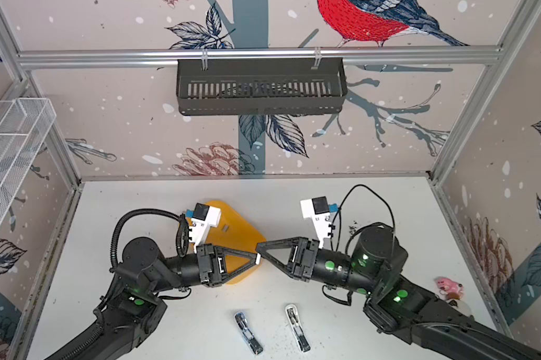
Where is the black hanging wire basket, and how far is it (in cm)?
(228, 86), 108.1 cm
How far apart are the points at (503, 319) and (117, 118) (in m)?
1.17
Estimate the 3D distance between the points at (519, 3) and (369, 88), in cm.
35.5
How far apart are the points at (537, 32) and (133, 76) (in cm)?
97.1
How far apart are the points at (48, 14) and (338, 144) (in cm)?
85.8
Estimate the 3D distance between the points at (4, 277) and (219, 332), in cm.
54.0
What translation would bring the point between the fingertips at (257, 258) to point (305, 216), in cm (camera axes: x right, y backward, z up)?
8.2, 1.4, 7.6
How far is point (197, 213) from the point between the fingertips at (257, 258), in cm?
13.3
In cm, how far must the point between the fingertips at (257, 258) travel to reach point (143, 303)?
20.7
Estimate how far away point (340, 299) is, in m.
0.63
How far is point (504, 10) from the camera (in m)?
0.87
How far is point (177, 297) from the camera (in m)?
0.67
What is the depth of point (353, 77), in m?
1.01
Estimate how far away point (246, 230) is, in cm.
108.4
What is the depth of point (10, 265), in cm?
95.1
